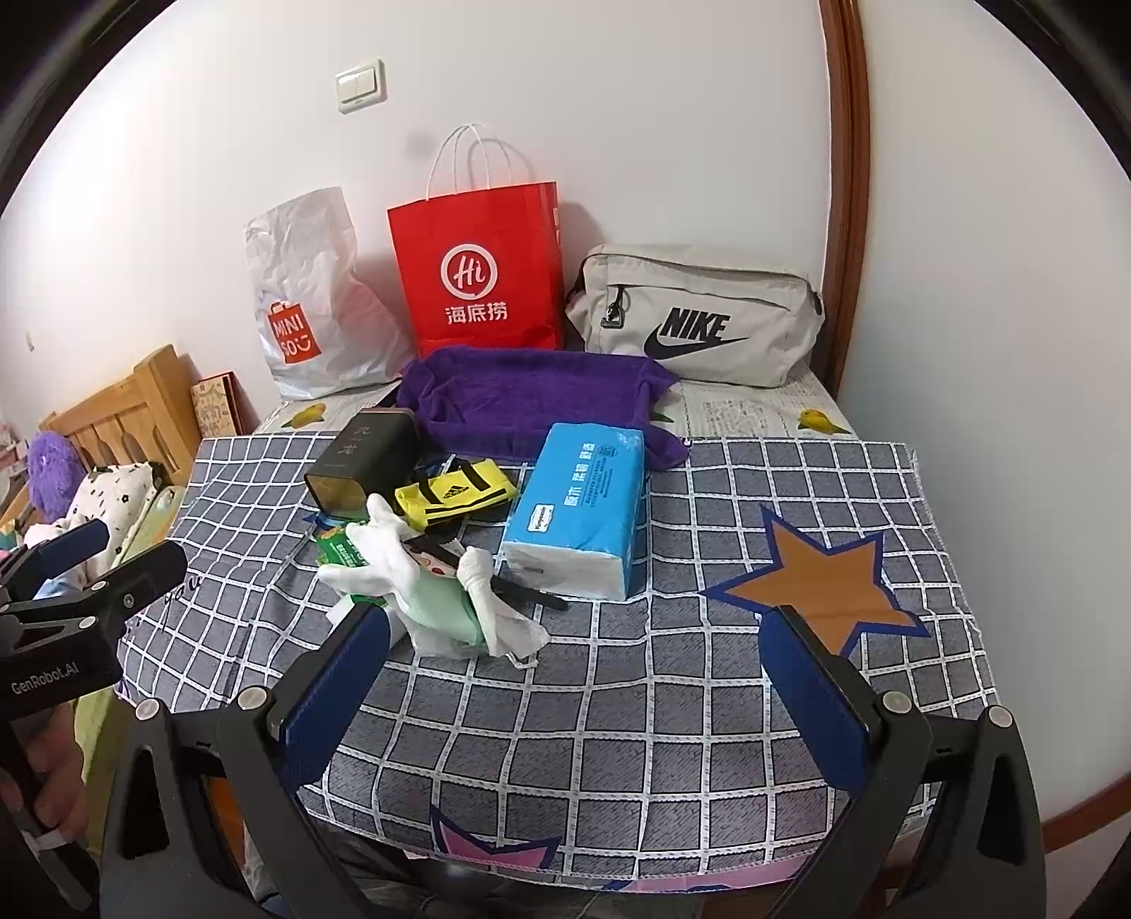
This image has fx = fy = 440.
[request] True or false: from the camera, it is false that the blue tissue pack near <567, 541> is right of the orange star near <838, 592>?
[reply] True
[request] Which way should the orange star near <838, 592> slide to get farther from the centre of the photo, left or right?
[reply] Right
